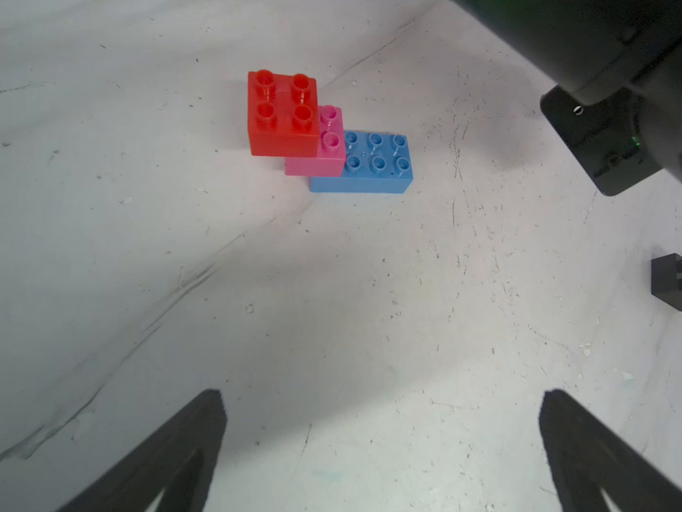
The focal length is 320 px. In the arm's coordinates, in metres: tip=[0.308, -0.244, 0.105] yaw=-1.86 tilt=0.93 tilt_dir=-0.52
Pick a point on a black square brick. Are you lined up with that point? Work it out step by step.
Black square brick: pixel (679, 280)
Going straight down, the gripper lands at: (338, 397)
Error right in the picture ≈ 0.260 m
Error up in the picture ≈ 0.073 m
Picture right, in the arm's axes = (cos(yaw), sin(yaw)) = (cos(-1.86), sin(-1.86)) = (-0.285, -0.958)
Picture up, in the arm's axes = (-sin(yaw), cos(yaw)) = (0.958, -0.285)
Move = error right · picture right + error up · picture up = 0.260 · (-0.285, -0.958) + 0.073 · (0.958, -0.285) = (-0.004, -0.270) m
Goal = tip + move = (0.308, -0.244) + (-0.004, -0.270) = (0.304, -0.514) m
Distance to move = √((-0.004)² + (-0.270)²) = 0.270 m
Lined up (within 0.02 m)? 0.270 ≥ 0.02, so no
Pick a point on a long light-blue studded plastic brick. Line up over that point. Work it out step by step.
Long light-blue studded plastic brick: pixel (372, 161)
Going straight down, the gripper lands at: (338, 397)
Error right in the picture ≈ 0.009 m
Error up in the picture ≈ 0.122 m
Picture right, in the arm's axes = (cos(yaw), sin(yaw)) = (cos(-1.86), sin(-1.86)) = (-0.285, -0.958)
Picture up, in the arm's axes = (-sin(yaw), cos(yaw)) = (0.958, -0.285)
Move = error right · picture right + error up · picture up = 0.009 · (-0.285, -0.958) + 0.122 · (0.958, -0.285) = (0.114, -0.043) m
Goal = tip + move = (0.308, -0.244) + (0.114, -0.043) = (0.422, -0.287) m
Distance to move = √(0.114² + (-0.043)²) = 0.122 m
Already lined up (within 0.02 m)? 0.122 ≥ 0.02, so no
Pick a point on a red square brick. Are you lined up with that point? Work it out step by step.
Red square brick: pixel (283, 114)
Going straight down, the gripper lands at: (338, 397)
Error right in the picture ≈ -0.043 m
Error up in the picture ≈ 0.112 m
Picture right, in the arm's axes = (cos(yaw), sin(yaw)) = (cos(-1.86), sin(-1.86)) = (-0.285, -0.958)
Picture up, in the arm's axes = (-sin(yaw), cos(yaw)) = (0.958, -0.285)
Move = error right · picture right + error up · picture up = -0.043 · (-0.285, -0.958) + 0.112 · (0.958, -0.285) = (0.120, 0.009) m
Goal = tip + move = (0.308, -0.244) + (0.120, 0.009) = (0.428, -0.235) m
Distance to move = √(0.120² + 0.009²) = 0.120 m
Lined up (within 0.02 m)? 0.120 ≥ 0.02, so no
